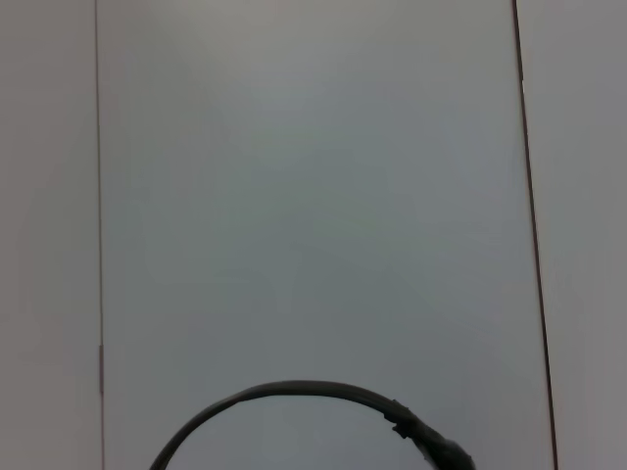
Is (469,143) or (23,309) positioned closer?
(469,143)

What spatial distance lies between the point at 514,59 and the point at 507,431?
26.4cm

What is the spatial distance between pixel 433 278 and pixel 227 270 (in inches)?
7.13

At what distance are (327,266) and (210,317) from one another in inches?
4.77

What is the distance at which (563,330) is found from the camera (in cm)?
40.7

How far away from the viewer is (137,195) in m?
0.564

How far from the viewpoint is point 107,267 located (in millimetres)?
575

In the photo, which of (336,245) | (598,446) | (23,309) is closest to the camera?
(598,446)

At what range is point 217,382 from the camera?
515mm

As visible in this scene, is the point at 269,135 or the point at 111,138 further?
the point at 111,138

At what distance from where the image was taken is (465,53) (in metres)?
0.442

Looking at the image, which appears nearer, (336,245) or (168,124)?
(336,245)

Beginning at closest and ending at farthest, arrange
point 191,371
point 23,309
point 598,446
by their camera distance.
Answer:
1. point 598,446
2. point 191,371
3. point 23,309

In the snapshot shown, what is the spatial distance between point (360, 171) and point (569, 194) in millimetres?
154

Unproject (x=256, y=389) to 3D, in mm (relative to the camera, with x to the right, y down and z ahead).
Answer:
(-54, 129, 500)

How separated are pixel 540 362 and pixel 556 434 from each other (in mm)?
48

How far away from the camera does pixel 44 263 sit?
609 millimetres

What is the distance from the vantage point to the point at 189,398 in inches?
20.73

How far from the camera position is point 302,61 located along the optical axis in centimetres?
49.8

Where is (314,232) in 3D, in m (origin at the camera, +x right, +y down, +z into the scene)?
(-0.004, -0.003, 0.486)

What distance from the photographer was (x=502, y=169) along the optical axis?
42.8 centimetres

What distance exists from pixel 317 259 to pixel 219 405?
15.5 centimetres

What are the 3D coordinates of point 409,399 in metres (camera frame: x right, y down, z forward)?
(0.067, 0.123, 0.446)
